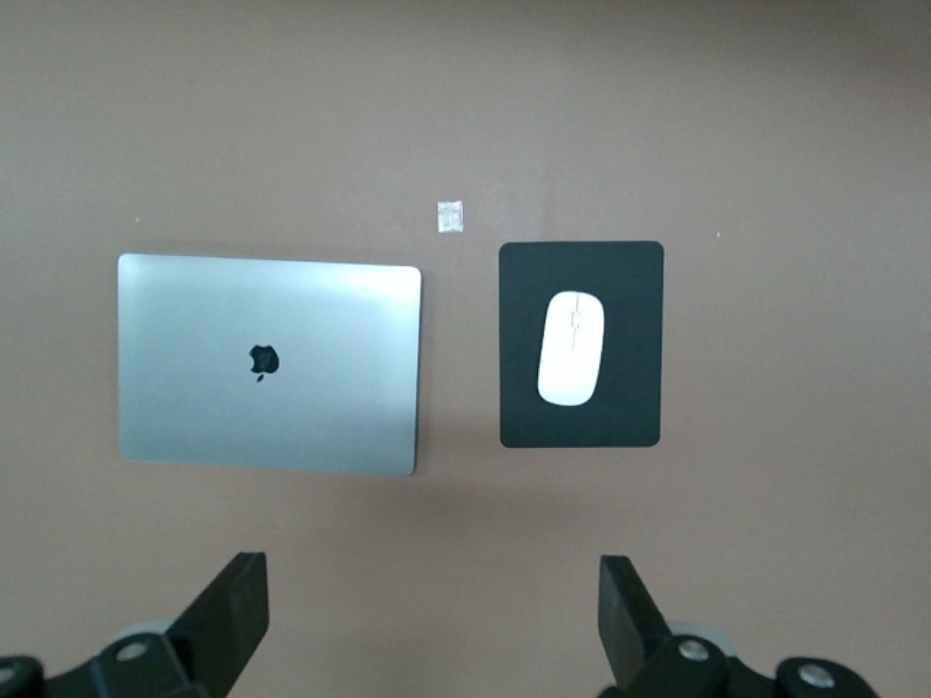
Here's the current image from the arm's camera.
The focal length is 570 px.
Size comparison in the real world: which is bigger, the mouse or the laptop?
Answer:
laptop
In this photo, would you say the small white tag is down or up from the mouse?
Answer:
up
To get the small white tag over to the laptop, would it have to go right or left in the image?
Answer:
left
Quick one: in the image, is the mouse right of the laptop or left of it?
Answer:
right
